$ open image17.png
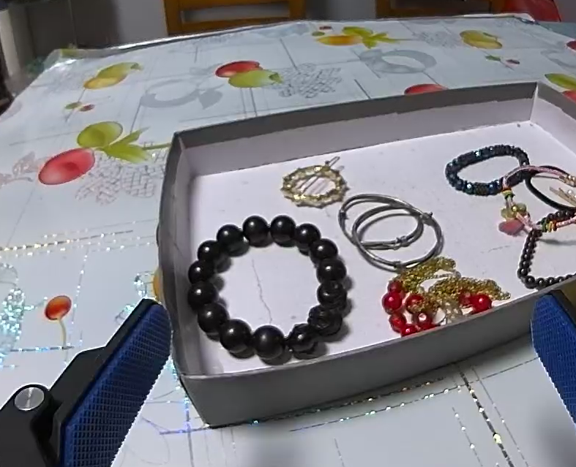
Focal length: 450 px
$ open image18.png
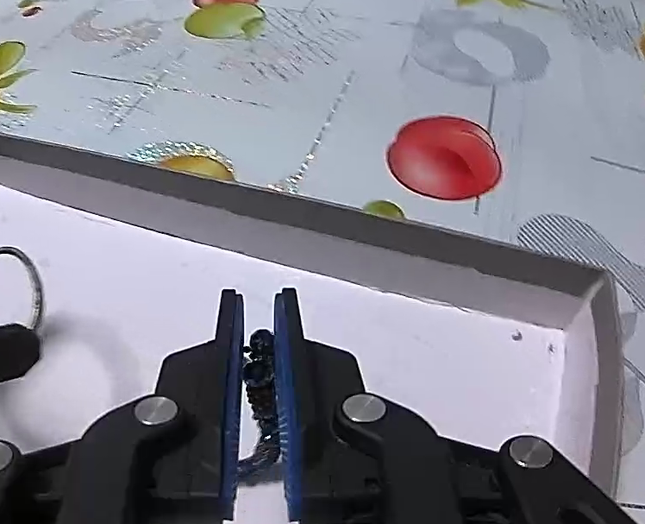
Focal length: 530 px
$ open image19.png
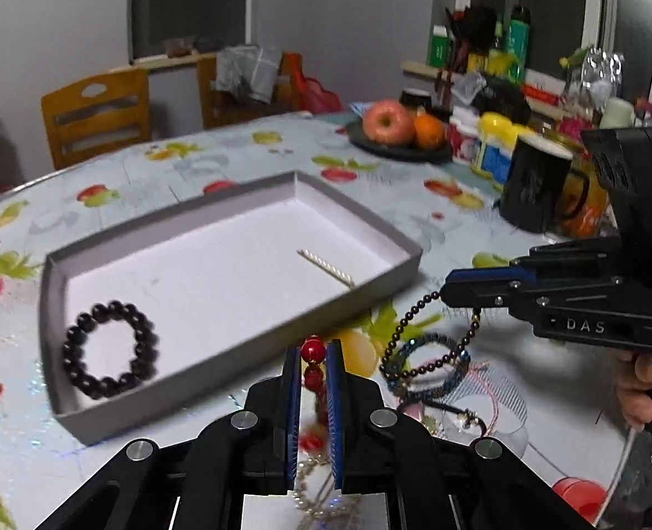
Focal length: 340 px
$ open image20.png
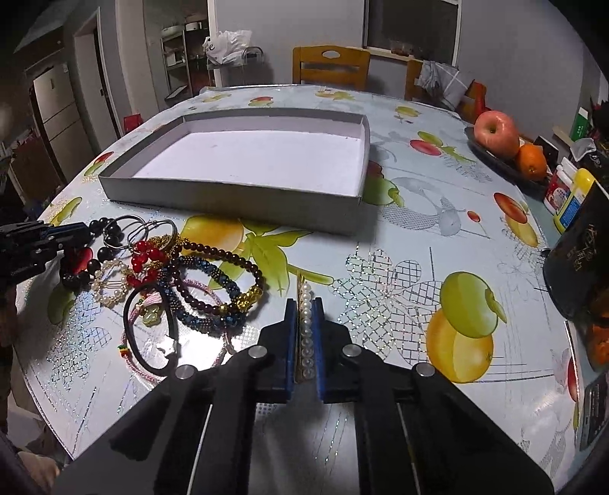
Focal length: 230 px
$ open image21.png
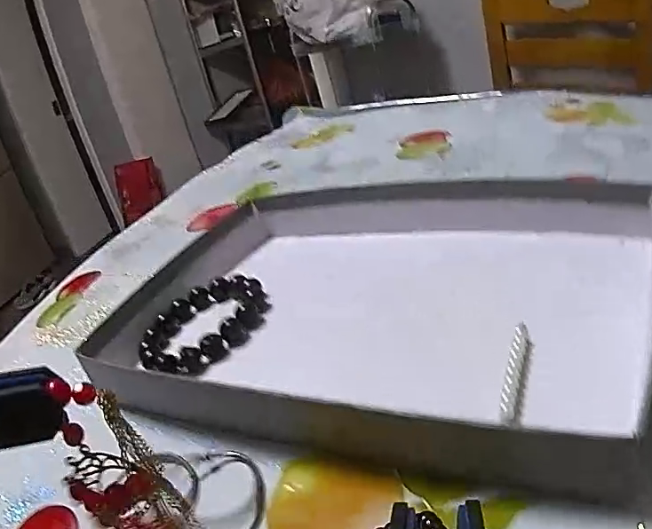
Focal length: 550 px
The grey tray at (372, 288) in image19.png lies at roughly 25 cm from the camera.
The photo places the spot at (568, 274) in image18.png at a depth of 16 cm.
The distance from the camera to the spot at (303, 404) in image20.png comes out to 10 cm.
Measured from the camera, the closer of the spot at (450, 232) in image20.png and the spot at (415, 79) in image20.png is the spot at (450, 232) in image20.png.
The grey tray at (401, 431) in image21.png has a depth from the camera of 18 cm.
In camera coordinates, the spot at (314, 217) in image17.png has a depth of 26 cm.
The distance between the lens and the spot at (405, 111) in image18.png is 26 cm.
